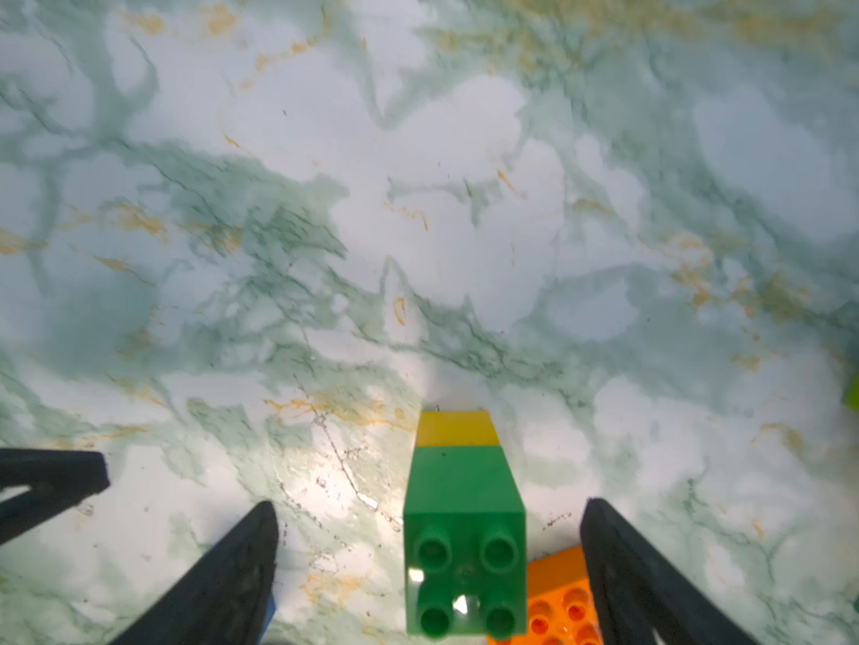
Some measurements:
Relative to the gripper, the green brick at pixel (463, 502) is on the right.
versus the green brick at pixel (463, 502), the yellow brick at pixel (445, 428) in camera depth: farther
